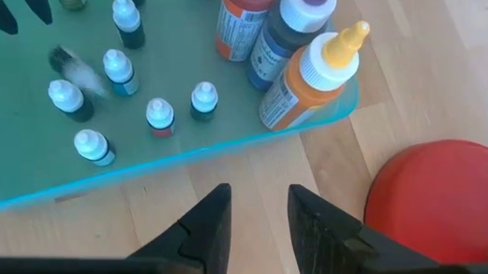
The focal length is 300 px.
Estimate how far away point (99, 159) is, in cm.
19.3
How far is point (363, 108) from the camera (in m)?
0.26
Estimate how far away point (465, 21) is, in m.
0.29
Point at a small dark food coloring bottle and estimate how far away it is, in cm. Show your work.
Pixel: (67, 98)
Endpoints: (61, 110), (80, 90)
Size in pixels = sqrt((80 - 61)^2 + (110 - 90)^2) = 28 px
Real size ≈ 1.7 cm
Distance from the camera = focal length * real size / size in pixels = 300 * 1.7 / 28 = 18.2 cm
